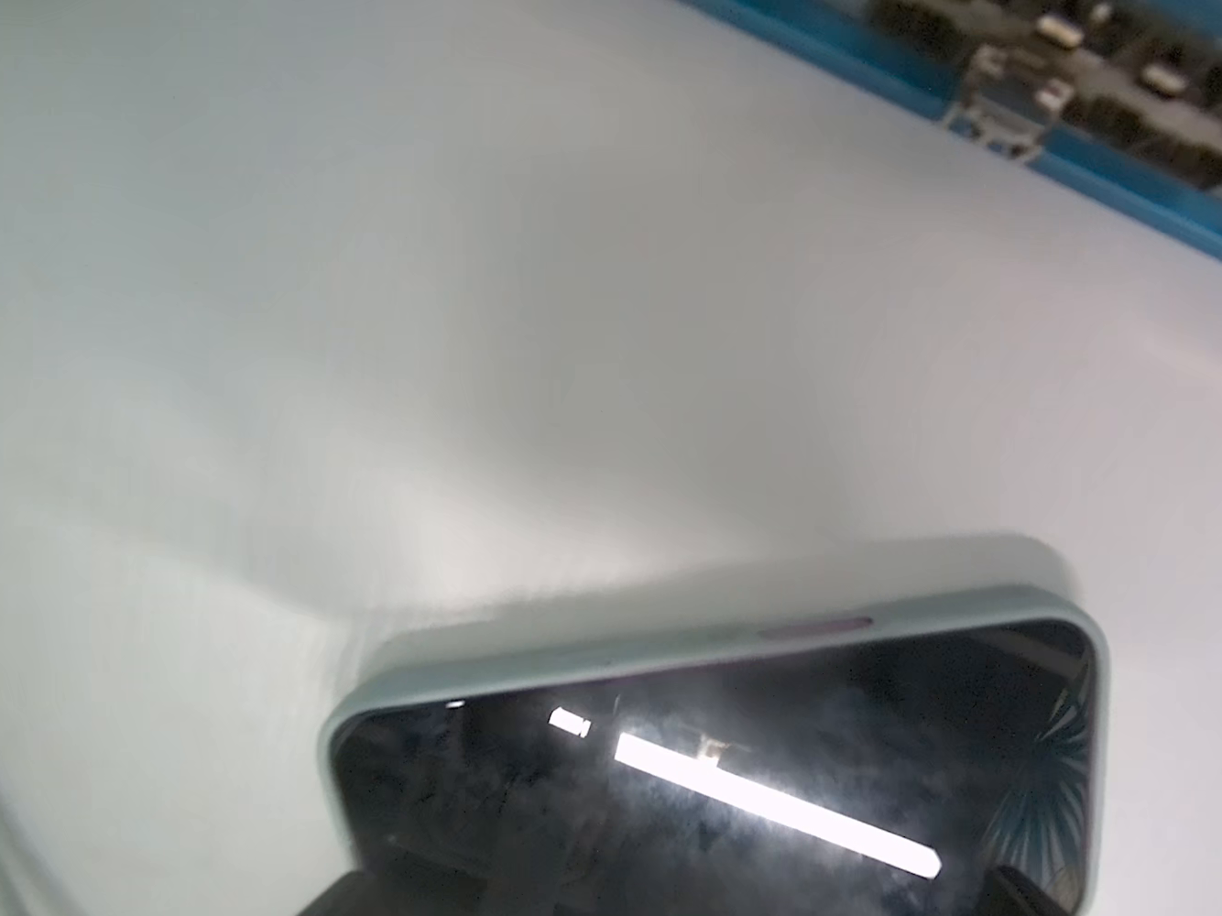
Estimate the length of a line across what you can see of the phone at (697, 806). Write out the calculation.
Real span: about 14.8 cm
Opposite edges: (355, 853), (1098, 753)
Apparent span = sqrt((1098 - 355)^2 + (853 - 753)^2) = 750 px
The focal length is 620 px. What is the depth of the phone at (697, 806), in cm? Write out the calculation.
Depth = focal length * real span / apparent span = 620 * 14.8 / 750 = 12.2 cm
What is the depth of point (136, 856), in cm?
13.8
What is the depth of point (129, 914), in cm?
14.2
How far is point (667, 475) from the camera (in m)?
0.12
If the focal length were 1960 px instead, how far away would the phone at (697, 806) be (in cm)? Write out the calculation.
Depth = focal length * real span / apparent span = 1960 * 14.8 / 750 = 38.7 cm
